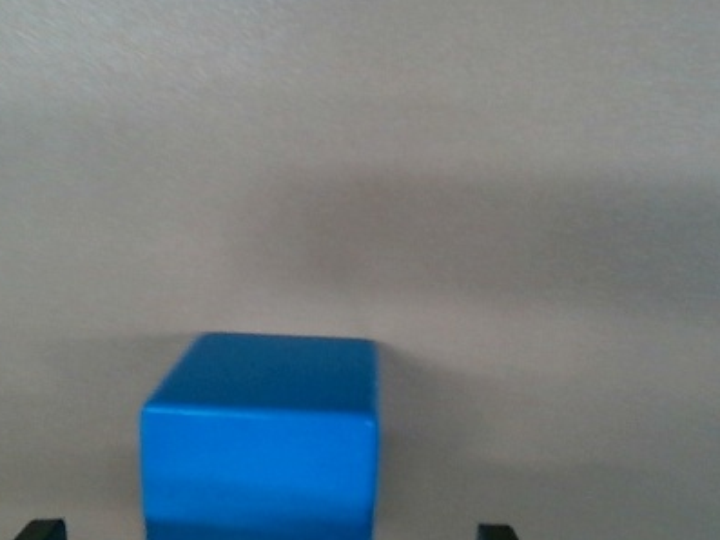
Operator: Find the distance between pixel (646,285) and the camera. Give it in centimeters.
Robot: 17.9 cm
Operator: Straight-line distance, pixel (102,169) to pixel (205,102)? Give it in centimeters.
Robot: 3.2 cm
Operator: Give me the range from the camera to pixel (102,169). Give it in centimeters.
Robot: 17.4 cm
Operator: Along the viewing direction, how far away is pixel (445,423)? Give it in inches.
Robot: 7.4 in
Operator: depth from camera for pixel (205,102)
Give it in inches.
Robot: 6.7 in
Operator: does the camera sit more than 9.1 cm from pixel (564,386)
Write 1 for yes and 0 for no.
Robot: 1
